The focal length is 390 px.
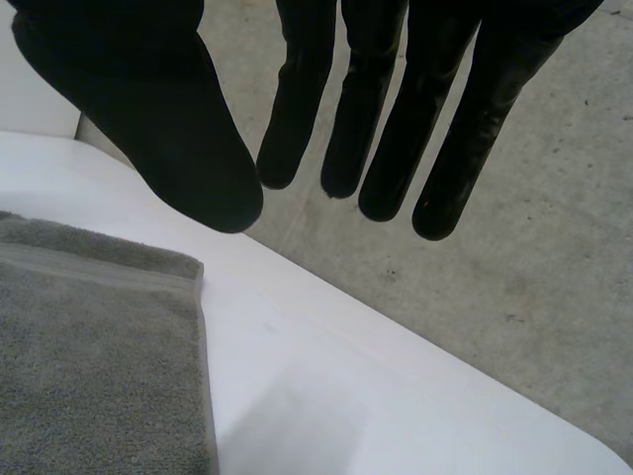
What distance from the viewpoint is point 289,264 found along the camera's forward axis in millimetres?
735

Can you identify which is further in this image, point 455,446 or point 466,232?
point 466,232

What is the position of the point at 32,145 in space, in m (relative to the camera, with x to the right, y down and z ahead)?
(-0.540, -0.170, 0.742)

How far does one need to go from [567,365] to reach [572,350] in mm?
26

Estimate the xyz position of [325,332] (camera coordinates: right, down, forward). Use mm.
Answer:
(18, 139, 550)

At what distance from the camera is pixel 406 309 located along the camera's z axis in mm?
692

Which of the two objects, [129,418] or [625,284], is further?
[625,284]

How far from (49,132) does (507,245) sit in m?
0.93

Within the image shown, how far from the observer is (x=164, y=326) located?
0.40 metres

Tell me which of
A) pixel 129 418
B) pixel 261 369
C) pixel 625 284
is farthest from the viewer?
pixel 625 284

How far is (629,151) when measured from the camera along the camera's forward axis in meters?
0.55

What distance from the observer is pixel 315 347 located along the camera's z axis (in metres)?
0.50

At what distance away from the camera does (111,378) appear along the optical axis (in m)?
0.31

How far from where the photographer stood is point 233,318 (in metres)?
0.48

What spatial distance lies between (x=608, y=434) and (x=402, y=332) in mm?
347

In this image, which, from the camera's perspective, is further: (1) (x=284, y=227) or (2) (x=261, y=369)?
(1) (x=284, y=227)

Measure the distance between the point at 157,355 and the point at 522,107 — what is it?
1.978 ft

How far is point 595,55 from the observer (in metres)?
0.55

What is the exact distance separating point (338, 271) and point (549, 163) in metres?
0.39

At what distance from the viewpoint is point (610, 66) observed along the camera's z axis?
0.55 m

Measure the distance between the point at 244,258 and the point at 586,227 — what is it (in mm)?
539

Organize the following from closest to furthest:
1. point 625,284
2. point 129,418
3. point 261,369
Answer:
1. point 129,418
2. point 261,369
3. point 625,284

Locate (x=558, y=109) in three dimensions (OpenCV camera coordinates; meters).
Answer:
(0.366, -0.187, 0.576)
